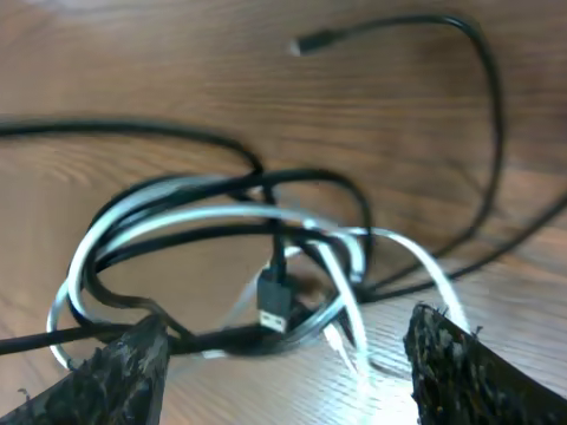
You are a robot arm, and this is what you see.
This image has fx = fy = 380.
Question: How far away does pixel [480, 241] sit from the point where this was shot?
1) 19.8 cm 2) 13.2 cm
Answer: 1

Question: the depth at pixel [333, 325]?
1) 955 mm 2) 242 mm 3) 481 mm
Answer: 2

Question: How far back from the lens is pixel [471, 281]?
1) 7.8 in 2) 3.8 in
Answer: 1

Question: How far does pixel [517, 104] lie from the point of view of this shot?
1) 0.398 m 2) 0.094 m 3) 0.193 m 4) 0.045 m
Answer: 3

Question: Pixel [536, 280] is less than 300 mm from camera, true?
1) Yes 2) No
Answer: 1

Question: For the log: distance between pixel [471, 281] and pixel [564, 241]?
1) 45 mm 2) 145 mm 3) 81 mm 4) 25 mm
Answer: 1

